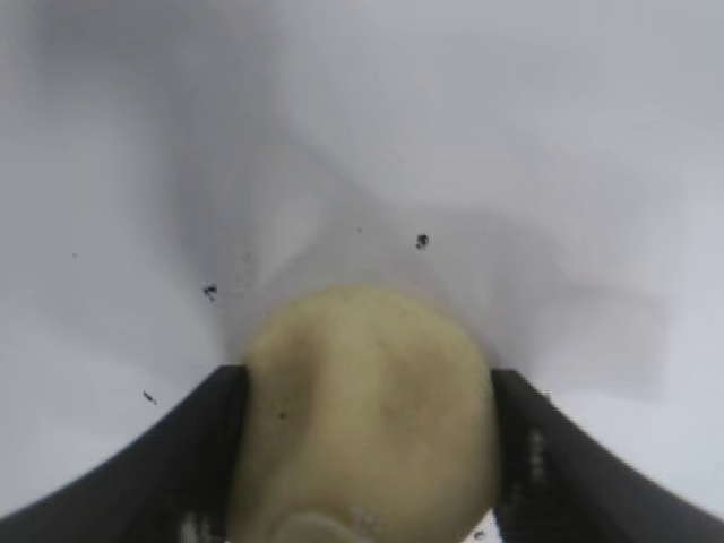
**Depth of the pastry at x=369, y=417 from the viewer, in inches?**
4.0 inches.

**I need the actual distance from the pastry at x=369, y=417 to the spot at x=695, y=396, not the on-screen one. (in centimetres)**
7.4 centimetres.

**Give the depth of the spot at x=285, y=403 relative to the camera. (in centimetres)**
10.5 centimetres.

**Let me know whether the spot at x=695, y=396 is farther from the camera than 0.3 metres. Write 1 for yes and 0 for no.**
0

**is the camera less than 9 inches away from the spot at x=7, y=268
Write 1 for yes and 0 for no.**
1

